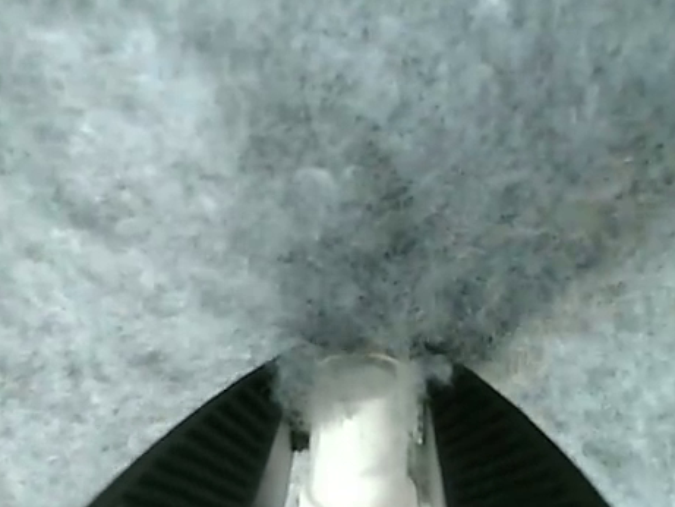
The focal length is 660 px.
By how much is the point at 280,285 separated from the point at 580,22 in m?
0.06

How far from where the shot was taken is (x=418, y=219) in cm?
11.2

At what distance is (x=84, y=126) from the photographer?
3.76 inches

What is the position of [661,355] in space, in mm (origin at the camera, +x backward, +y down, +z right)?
(-134, 21, 67)

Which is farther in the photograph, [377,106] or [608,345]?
[608,345]

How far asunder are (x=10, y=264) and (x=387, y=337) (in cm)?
6.3

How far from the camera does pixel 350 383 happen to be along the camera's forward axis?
0.12 meters

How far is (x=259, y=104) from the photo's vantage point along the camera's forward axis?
98 mm

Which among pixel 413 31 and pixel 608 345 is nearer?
pixel 413 31

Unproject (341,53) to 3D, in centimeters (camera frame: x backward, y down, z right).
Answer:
(-9.7, -2.9, 0.1)

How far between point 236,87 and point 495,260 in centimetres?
5.4

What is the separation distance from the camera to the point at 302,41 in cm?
9.5

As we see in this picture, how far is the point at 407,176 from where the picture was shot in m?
0.11

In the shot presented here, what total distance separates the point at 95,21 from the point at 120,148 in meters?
0.02

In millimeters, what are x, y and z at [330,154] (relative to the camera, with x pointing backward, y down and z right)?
(-104, -15, -1)

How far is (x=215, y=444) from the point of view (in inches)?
3.99

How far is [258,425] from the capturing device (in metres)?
0.11

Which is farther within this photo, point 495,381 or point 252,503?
point 495,381

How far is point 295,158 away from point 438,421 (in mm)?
49

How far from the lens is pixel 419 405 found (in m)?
0.12

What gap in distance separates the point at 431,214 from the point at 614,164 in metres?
0.03
